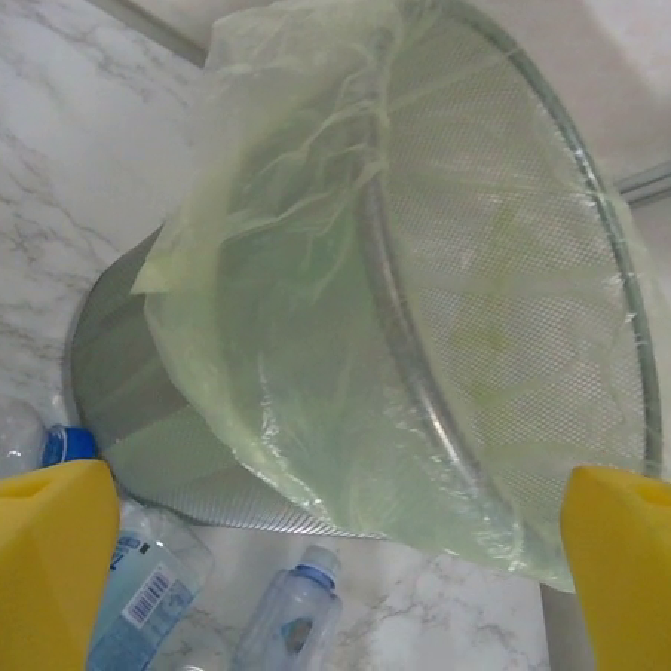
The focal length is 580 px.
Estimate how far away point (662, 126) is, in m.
0.69
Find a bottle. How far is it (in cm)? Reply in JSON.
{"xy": [294, 619], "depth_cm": 44.5}
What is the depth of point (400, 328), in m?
0.17
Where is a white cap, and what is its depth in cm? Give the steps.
Location: (316, 558)
Edge pixels: (306, 552), (338, 570)
Span in pixels = sqrt((338 - 306)**2 + (570 - 552)**2) = 37 px
True span ~ 3.1 cm
Depth = focal length * true span / span in pixels = 580 * 3.1 / 37 = 48.6 cm
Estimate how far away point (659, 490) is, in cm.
8.1
